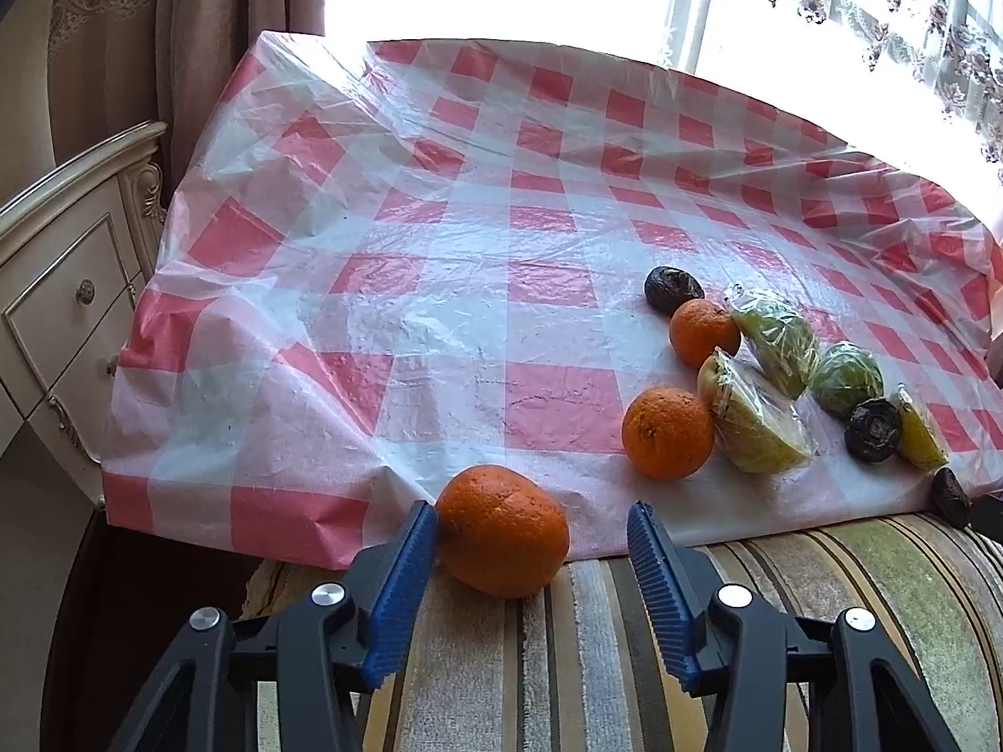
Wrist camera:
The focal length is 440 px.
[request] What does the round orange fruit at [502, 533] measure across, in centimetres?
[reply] 4
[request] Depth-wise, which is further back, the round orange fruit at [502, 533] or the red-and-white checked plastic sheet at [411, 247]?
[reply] red-and-white checked plastic sheet
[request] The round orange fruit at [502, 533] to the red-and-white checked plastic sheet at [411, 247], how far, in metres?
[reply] 0.25
